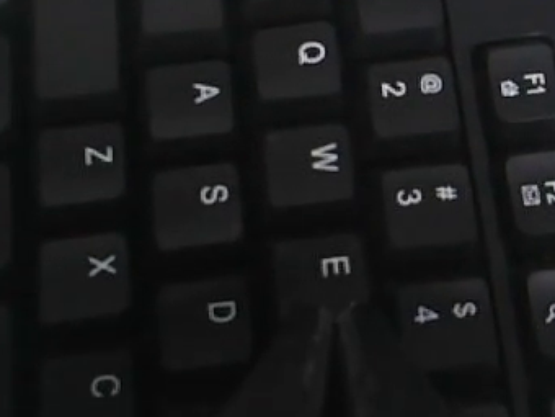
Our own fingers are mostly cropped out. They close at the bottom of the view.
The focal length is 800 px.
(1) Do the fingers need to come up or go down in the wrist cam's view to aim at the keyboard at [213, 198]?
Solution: up
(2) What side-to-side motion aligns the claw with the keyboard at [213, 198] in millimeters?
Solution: left by 20 mm
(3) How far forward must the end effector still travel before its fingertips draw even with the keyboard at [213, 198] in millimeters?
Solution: ~24 mm
